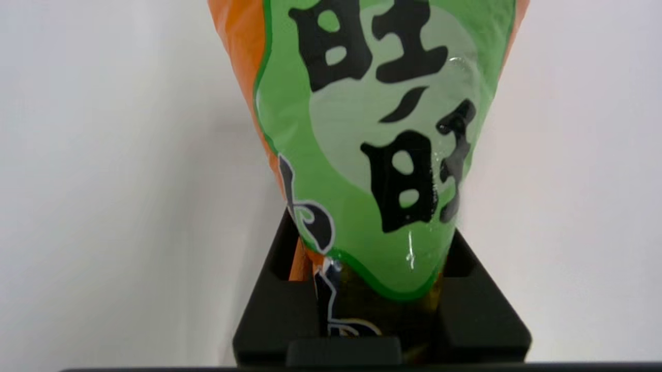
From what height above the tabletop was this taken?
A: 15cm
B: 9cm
A
